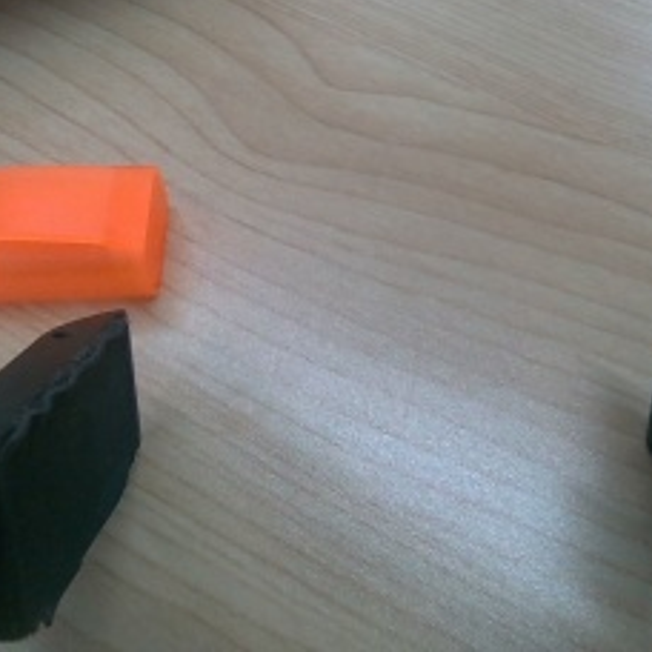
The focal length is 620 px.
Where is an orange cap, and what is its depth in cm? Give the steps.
Location: (47, 230)
Edge pixels: (32, 166), (36, 298)
Size in pixels = sqrt((36 - 32)^2 + (298 - 166)^2) = 132 px
Real size: about 2.3 cm
Distance = focal length * real size / size in pixels = 620 * 2.3 / 132 = 10.8 cm
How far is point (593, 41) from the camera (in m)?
0.146
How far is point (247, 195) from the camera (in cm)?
12.5
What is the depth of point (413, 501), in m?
0.097
